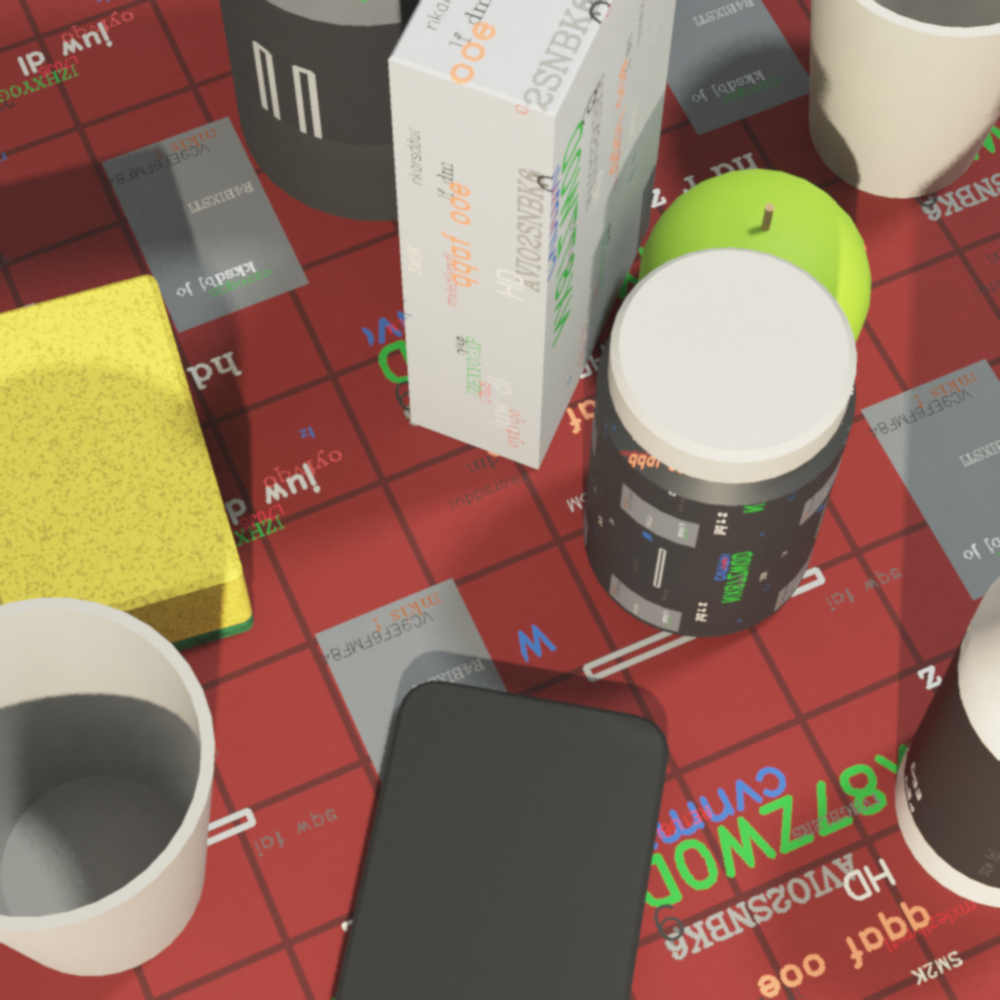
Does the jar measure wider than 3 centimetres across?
yes
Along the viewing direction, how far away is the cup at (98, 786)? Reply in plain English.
Looks like 60.4 centimetres.
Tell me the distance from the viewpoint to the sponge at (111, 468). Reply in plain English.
The camera is 60.7 centimetres from the sponge at (111, 468).
